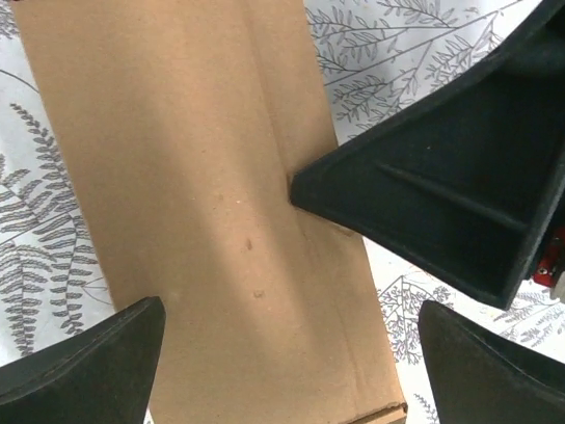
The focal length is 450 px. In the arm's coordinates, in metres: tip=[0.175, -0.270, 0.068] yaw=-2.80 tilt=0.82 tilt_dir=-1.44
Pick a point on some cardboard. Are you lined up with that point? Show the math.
Cardboard: pixel (180, 82)
Spot straight below the gripper: (287, 304)
Offset right in the image: about -0.036 m
Offset up in the image: about 0.075 m
Image right, in the arm's axes = (cos(yaw), sin(yaw)) = (cos(-2.80), sin(-2.80)) = (-0.942, -0.335)
Image up, in the arm's axes = (-sin(yaw), cos(yaw)) = (0.335, -0.942)
Move = offset right * image right + offset up * image up = -0.036 * (-0.942, -0.335) + 0.075 * (0.335, -0.942) = (0.059, -0.059) m
Goal = tip + move = (0.175, -0.270) + (0.059, -0.059) = (0.234, -0.329) m
Distance to move = sqrt(0.059^2 + (-0.059)^2) = 0.083 m
Lined up (within 0.02 m)? 0.083 >= 0.02, so no
